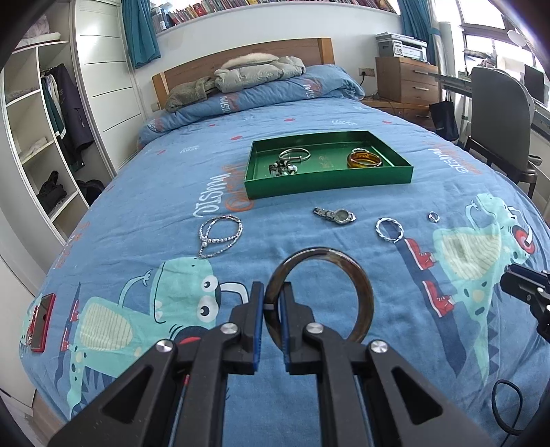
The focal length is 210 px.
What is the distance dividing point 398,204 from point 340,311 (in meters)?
0.193

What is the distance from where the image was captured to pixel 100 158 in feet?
3.485

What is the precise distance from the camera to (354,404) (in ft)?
0.129

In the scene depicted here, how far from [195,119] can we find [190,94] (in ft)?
0.588

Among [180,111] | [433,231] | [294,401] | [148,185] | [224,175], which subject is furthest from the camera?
[180,111]

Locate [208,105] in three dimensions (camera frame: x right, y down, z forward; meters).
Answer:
(-0.407, -0.799, 1.125)

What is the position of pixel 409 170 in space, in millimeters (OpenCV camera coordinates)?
(242, -108, 303)

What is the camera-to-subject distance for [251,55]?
3.591 ft

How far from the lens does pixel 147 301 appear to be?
9.27 inches

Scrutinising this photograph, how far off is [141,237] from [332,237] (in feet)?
1.068

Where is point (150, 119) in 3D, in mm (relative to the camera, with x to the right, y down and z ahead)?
(-861, -792, 1160)

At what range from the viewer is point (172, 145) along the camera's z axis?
32.82 inches

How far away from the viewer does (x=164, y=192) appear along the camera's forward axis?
0.456 m

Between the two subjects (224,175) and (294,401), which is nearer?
(294,401)

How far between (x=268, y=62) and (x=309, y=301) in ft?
5.170

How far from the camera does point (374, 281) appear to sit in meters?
0.204

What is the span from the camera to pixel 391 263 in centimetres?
21.4

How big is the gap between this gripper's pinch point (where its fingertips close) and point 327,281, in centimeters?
10.8

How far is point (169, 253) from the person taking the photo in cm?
29.0

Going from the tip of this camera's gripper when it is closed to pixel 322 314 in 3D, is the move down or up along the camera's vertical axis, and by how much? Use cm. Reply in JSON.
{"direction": "down", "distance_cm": 4.7}

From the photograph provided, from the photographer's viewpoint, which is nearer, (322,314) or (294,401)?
(294,401)

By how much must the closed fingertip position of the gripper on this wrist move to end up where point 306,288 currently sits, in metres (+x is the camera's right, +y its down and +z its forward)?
(0.037, 0.026, 0.087)

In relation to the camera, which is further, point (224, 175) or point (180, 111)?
point (180, 111)

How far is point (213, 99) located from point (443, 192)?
4.357 feet

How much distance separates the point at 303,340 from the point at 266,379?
124 millimetres

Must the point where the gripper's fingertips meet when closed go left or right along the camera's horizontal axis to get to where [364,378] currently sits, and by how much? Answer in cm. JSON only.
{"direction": "right", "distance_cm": 3.3}

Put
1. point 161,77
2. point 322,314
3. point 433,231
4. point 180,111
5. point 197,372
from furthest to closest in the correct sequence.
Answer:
point 161,77, point 180,111, point 433,231, point 322,314, point 197,372
